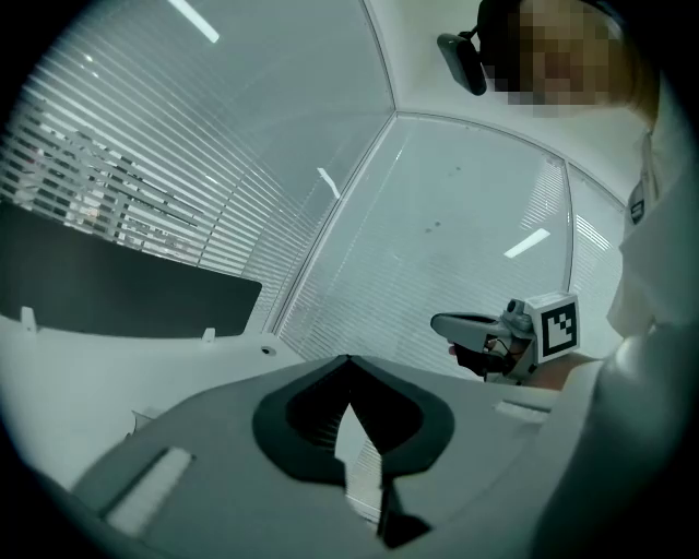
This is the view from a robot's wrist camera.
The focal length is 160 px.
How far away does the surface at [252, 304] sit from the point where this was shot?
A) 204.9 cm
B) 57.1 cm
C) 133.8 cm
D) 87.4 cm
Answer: B)
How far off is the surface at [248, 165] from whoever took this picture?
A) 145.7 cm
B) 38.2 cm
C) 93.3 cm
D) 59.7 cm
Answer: B)
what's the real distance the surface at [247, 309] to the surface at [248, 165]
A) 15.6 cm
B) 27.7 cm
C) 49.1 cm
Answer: C)
